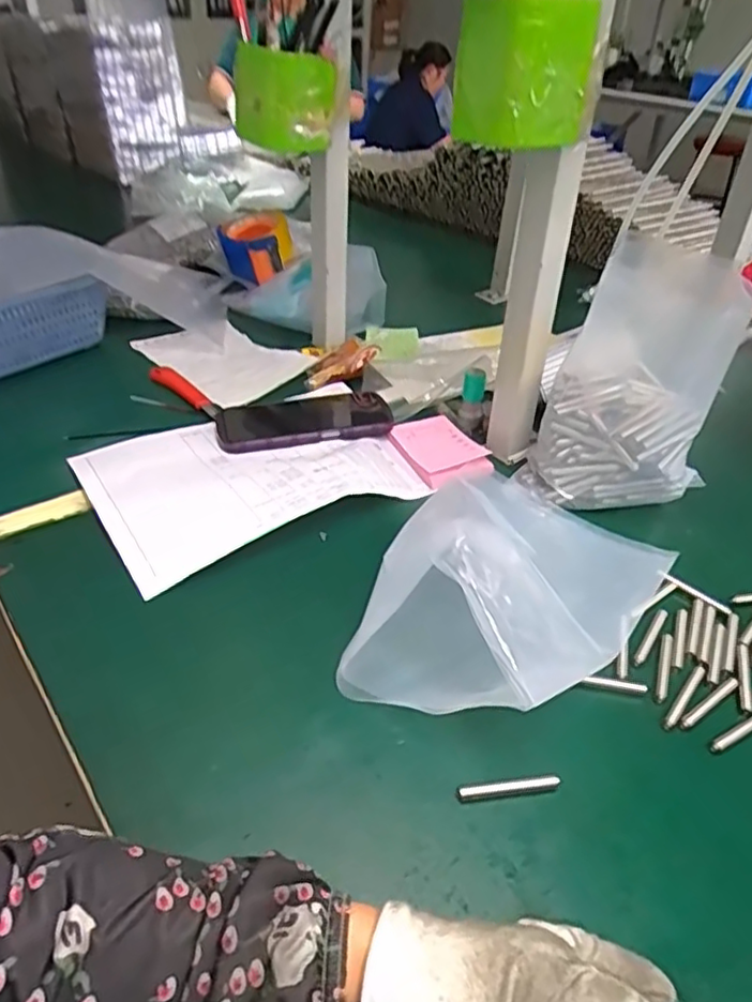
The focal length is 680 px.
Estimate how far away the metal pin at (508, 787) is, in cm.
38.4
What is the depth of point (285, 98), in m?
0.620
